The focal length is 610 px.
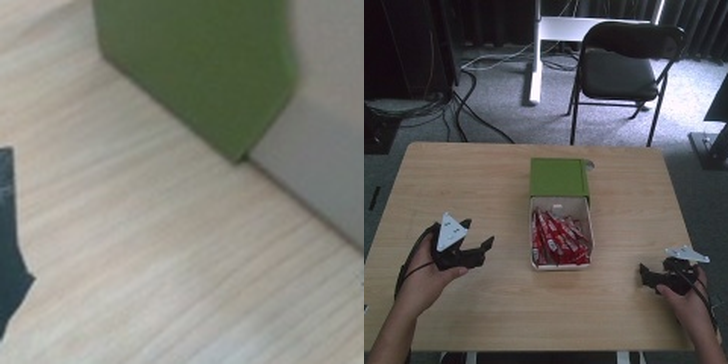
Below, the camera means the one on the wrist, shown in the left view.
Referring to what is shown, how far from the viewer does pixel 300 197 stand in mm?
271

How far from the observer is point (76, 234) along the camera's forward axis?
26.6 cm

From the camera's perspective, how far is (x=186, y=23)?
0.264 m

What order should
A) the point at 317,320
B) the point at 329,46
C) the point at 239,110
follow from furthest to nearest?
1. the point at 239,110
2. the point at 317,320
3. the point at 329,46

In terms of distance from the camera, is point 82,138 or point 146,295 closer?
point 146,295

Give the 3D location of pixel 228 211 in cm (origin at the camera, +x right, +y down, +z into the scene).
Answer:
(2.0, 1.3, 27.2)

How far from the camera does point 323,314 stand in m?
0.236

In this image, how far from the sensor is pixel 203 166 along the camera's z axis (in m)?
0.292

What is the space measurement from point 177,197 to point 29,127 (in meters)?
0.093

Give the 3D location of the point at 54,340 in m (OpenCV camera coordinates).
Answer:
(-0.049, 0.061, 0.231)

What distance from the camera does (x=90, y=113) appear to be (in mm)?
319

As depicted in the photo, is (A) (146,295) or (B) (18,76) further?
(B) (18,76)

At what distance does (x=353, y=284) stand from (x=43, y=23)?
25.0cm

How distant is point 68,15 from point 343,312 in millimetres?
255

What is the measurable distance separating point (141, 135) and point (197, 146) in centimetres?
2.9

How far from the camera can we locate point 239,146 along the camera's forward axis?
0.278 m

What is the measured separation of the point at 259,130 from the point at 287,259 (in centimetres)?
5.5

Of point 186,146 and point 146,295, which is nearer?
point 146,295

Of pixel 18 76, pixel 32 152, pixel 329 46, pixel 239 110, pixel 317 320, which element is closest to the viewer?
pixel 329 46

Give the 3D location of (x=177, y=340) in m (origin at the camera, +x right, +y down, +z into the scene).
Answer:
(-0.002, 0.060, 0.230)

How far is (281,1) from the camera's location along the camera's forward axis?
0.210 m

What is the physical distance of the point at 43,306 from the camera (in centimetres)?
24.1

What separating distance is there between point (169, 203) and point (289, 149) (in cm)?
5.9
